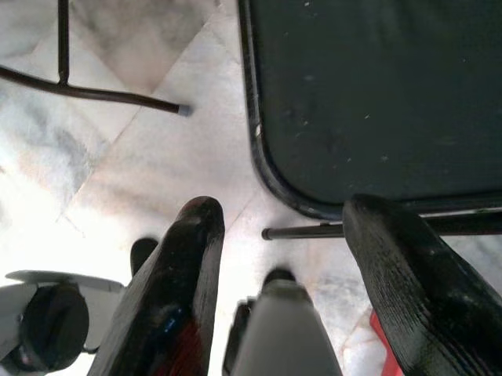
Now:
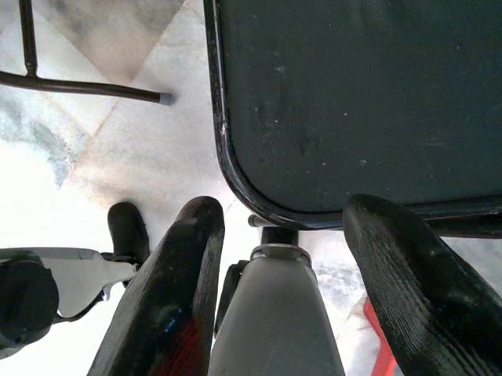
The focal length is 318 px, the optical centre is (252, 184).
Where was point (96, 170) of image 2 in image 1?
[113, 175]
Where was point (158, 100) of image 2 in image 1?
[177, 111]
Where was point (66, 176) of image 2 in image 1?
[84, 180]
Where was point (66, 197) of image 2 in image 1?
[83, 199]
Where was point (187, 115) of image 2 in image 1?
[203, 126]
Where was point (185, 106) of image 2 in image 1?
[201, 118]
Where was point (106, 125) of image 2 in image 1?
[125, 133]
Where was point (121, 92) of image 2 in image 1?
[144, 101]
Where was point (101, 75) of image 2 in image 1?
[124, 86]
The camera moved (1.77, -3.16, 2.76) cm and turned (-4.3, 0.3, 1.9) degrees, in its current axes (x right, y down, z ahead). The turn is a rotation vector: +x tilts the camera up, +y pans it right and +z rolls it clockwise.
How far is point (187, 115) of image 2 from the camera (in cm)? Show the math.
In image 1: (203, 126)
Lens distortion: small
Without the rotation = (203, 126) rotated by (4.3, -0.3, -1.9) degrees = (198, 103)
Disparity in y = 103 − 115 = -12 px
Pixels from centre = 103 − 184 = -81 px
Depth = (focal length × move down − pixels from centre × move ahead) / disparity = (318 × (-3.16) − (-81) × 2.76) / (-12) = (-1004.88 − (-223.56)) / (-12) = -781.32 / (-12) = 65.1 cm
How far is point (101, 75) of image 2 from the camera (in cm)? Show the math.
In image 1: (124, 86)
Lens distortion: small
Without the rotation = (124, 86) rotated by (4.3, -0.3, -1.9) degrees = (115, 63)
Disparity in x = 115 − 101 = 14 px
Pixels from centre = 115 − 252 = -137 px
Depth = (focal length × move right − pixels from centre × move ahead) / disparity = (318 × 1.77 − (-137) × 2.76) / 14 = (562.86 − (-378.12)) / 14 = 940.98 / 14 = 67.2 cm
